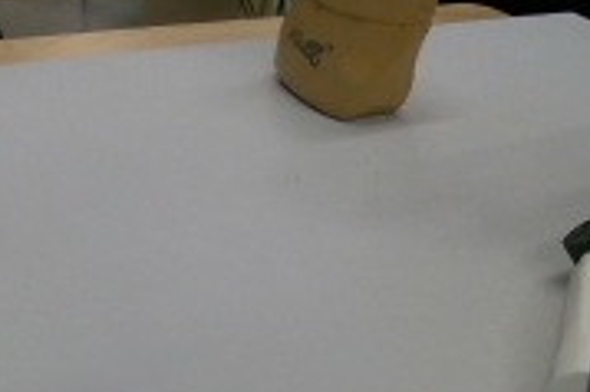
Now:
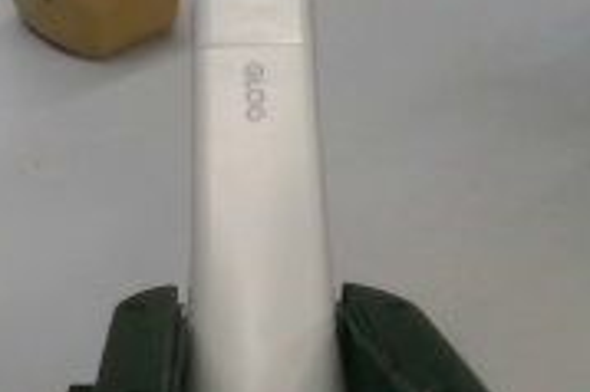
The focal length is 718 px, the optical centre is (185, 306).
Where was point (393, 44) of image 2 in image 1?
[579, 156]
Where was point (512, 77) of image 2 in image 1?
out of view
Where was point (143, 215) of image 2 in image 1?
[381, 231]
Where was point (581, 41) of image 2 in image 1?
out of view
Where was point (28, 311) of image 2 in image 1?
[297, 274]
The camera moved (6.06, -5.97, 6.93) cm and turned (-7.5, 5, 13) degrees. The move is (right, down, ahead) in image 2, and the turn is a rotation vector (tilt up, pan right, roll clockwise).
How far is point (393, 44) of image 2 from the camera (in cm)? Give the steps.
Same point in image 1: (579, 156)
Lens distortion: small
With the camera's turn undone = (579, 156) rotated by (7.5, -5, -13) degrees = (463, -16)
Parallax in x = 463 − 393 = 70 px
Pixels from centre = 463 − 185 = 278 px
Depth = (focal length × move right − pixels from centre × move ahead) ÷ parallax = (718 × 6.06 − 278 × 6.93) ÷ 70 = (4351.08 − 1926.54) ÷ 70 = 2424.54 ÷ 70 = 34.6 cm
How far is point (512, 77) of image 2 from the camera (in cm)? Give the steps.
Same point in image 1: out of view, so can't triangulate
Depth ≈ 31.6 cm
